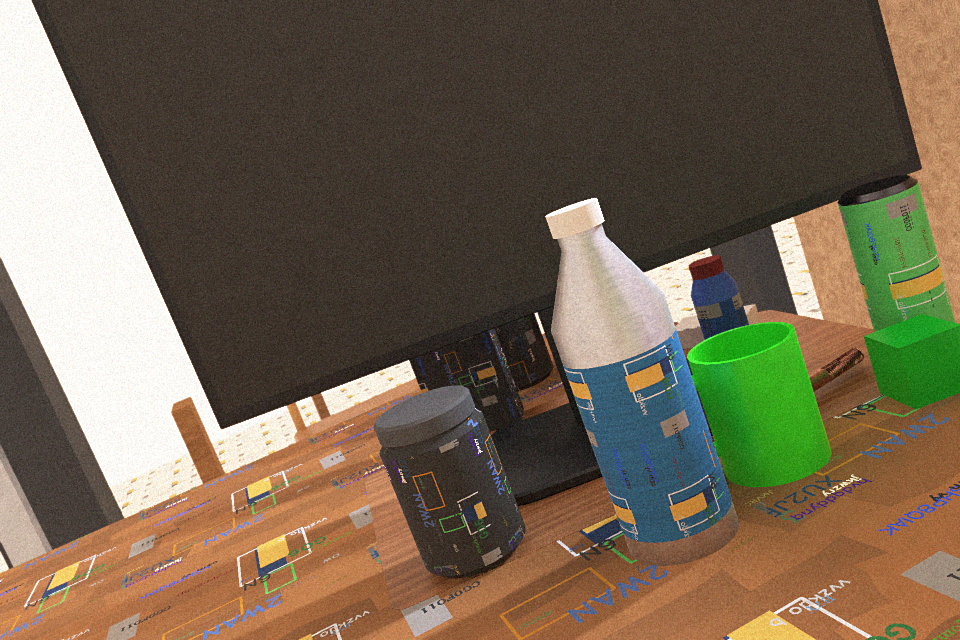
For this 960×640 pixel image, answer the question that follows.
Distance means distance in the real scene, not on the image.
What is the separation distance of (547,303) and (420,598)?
0.254m

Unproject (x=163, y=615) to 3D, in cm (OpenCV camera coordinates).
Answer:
(-25.1, 23.5, 67.0)

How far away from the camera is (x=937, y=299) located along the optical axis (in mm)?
588

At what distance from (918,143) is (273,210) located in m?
0.778

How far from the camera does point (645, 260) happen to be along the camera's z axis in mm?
680

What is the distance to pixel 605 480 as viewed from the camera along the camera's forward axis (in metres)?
0.491

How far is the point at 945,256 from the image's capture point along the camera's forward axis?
1035 mm

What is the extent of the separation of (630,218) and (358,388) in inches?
173.73

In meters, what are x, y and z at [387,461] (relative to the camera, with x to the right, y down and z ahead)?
(-0.059, 0.091, 0.542)

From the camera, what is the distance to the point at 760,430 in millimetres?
512

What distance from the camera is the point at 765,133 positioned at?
0.668 metres

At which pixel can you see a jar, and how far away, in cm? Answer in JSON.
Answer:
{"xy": [450, 482], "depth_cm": 53.0}

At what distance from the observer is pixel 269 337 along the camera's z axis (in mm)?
670

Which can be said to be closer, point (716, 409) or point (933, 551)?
point (933, 551)

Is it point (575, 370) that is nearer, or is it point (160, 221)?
point (575, 370)

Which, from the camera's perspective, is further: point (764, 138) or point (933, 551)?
point (764, 138)

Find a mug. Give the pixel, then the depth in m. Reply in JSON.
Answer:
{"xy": [760, 404], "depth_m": 0.508}

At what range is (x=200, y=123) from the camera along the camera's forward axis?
2.100ft

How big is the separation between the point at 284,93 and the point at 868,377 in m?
0.486
